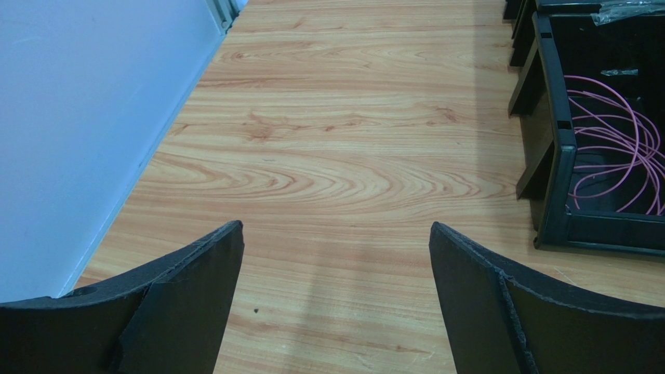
the black box wall seen at (556, 156) camera distance: 194 millimeters
Euclidean the black box wall seen at (556, 156)–point (136, 147): 403 millimeters
depth to point (455, 183): 277 millimeters
point (335, 219)–point (82, 260) distance: 258 millimeters
sensor-to-point (618, 103) distance: 289 millimeters
viewer distance to point (82, 260): 327 millimeters
additional distance point (136, 147) beyond point (169, 352): 296 millimeters
more remote of point (335, 219) and point (180, 42): point (180, 42)
